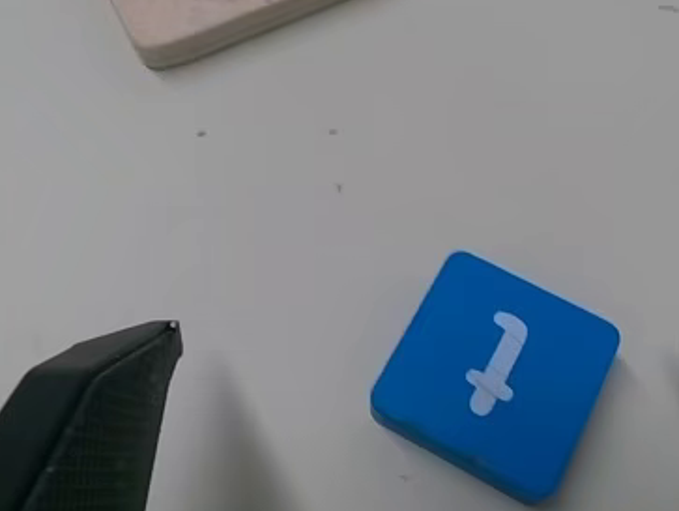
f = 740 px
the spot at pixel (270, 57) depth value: 0.159 m
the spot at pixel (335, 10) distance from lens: 0.164 m
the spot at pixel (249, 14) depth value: 0.157 m
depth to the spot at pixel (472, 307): 0.118 m
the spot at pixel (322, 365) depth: 0.125 m
